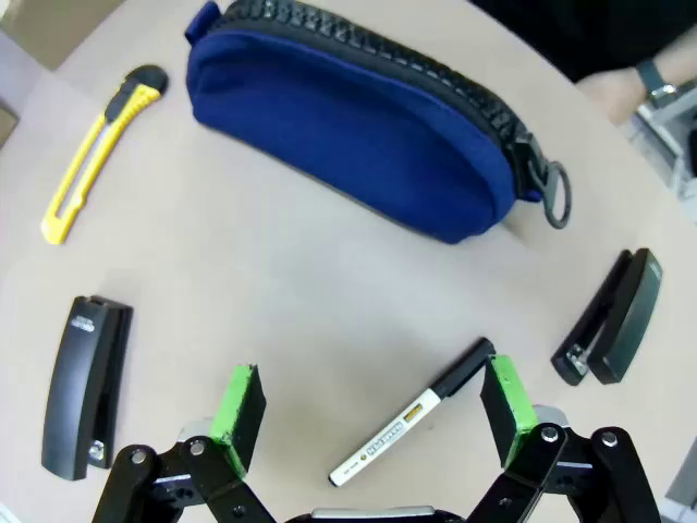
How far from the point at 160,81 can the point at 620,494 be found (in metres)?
0.32

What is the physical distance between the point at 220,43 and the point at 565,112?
0.891 ft

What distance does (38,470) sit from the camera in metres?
0.21

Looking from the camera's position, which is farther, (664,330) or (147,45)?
(664,330)

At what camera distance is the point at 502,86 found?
0.906ft

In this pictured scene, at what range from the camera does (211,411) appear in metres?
0.23

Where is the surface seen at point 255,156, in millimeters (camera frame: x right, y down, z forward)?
(-61, -74, 248)

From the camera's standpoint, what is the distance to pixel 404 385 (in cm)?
24.6

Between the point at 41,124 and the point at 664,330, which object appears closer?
the point at 41,124

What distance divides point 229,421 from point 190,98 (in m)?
0.21

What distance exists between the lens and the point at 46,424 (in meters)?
0.17

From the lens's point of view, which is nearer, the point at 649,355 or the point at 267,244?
the point at 267,244

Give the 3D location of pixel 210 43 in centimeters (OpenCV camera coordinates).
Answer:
(-7.4, -12.1, 17.8)

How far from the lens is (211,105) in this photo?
0.736ft

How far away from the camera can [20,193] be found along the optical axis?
22.5 centimetres

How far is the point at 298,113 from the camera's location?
21.6 cm

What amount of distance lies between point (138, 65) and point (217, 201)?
134 millimetres

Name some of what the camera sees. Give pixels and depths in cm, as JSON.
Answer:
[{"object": "black marker", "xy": [414, 414], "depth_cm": 24.1}, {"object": "navy pouch", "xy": [370, 119], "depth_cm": 20.1}]
